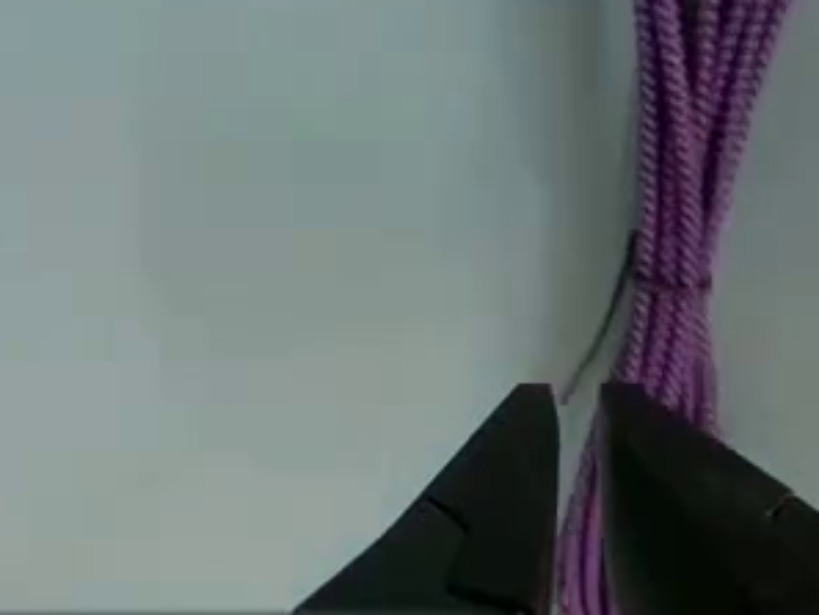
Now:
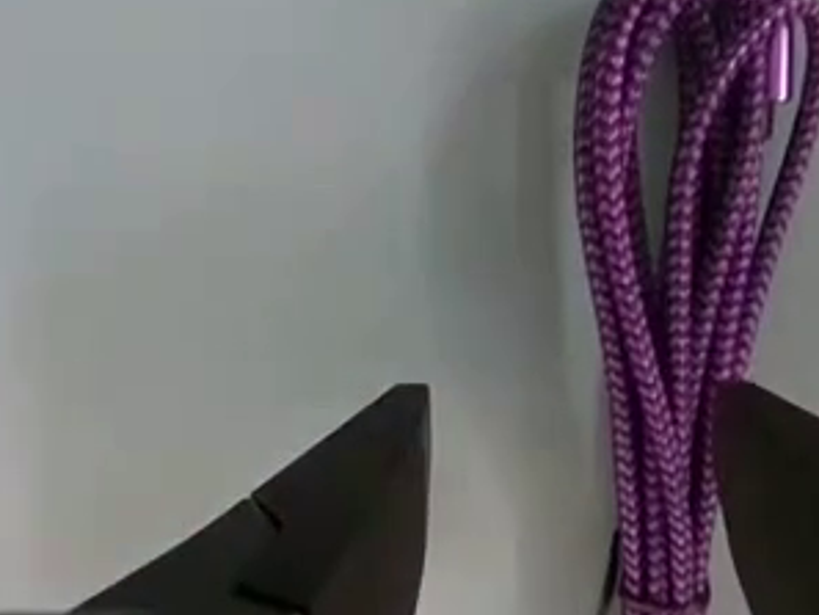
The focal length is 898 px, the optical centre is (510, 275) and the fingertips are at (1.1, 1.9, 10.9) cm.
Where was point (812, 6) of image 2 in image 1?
out of view
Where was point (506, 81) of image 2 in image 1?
out of view
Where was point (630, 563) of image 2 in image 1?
[646, 253]
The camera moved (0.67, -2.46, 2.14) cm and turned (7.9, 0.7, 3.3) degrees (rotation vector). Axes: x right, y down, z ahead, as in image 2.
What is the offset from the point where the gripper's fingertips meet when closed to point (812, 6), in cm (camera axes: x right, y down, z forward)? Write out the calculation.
Same point in image 1: out of view, so can't triangulate
Estimated depth ≈ 12.0 cm
Right of the camera = (x − centre x) × depth ÷ focal length = (812 − 510) × 12.0 ÷ 898 = 4.0 cm
Down from the camera = (y − centre y) × depth ÷ focal length = (6 − 275) × 12.0 ÷ 898 = -3.6 cm
Offset = (right, down, depth) − fingertips = (4.0, -3.6, 12.0) − (1.1, 1.9, 10.9) = (2.9, -5.5, 1.1) cm
Between the fingers? no
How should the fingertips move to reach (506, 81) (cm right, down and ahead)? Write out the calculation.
Same point in image 1: out of view, so can't triangulate
Estimated depth ≈ 12.9 cm
Right of the camera = (x − centre x) × depth ÷ focal length = (506 − 510) × 12.9 ÷ 898 = -0.1 cm
Down from the camera = (y − centre y) × depth ÷ focal length = (81 − 275) × 12.9 ÷ 898 = -2.8 cm
Offset = (right, down, depth) − fingertips = (-0.1, -2.8, 12.9) − (1.1, 1.9, 10.9) = (-1.2, -4.7, 2.0) cm
Between the fingers? no
